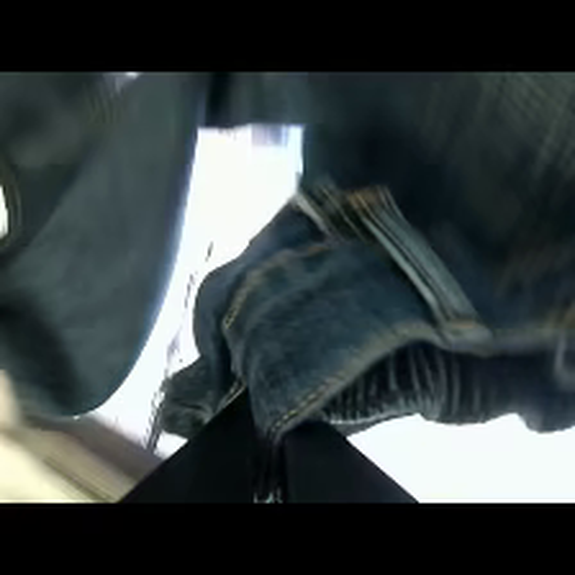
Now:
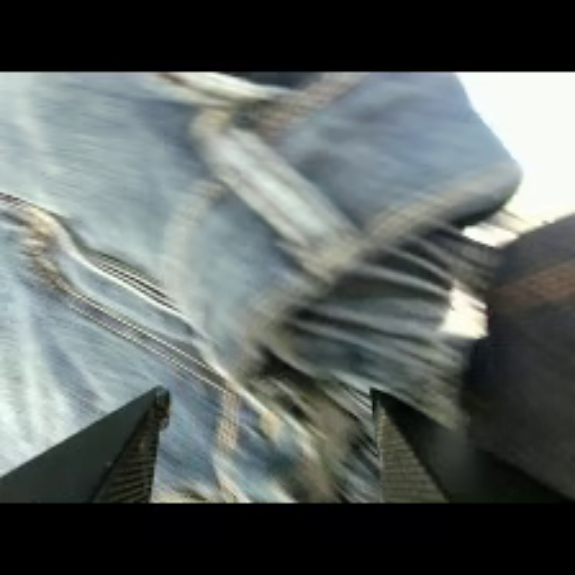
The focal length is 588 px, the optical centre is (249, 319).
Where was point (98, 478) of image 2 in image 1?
on the gripper
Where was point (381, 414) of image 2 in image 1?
on the gripper
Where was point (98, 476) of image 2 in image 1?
on the gripper
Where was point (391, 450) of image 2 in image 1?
on the gripper
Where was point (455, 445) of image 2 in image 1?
on the gripper
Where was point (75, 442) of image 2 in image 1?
on the gripper
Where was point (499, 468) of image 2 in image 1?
on the gripper
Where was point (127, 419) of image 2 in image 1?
on the gripper
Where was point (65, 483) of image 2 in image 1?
on the gripper
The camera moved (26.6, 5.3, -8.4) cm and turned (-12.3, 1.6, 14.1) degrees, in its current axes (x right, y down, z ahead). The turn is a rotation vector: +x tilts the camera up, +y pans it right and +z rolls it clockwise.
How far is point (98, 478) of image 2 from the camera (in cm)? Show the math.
Match in image 1: it moves with the camera, so can't triangulate
Estimated depth ≈ 11.9 cm
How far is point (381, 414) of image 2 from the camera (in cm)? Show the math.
Match in image 1: it moves with the camera, so can't triangulate
Estimated depth ≈ 14.8 cm
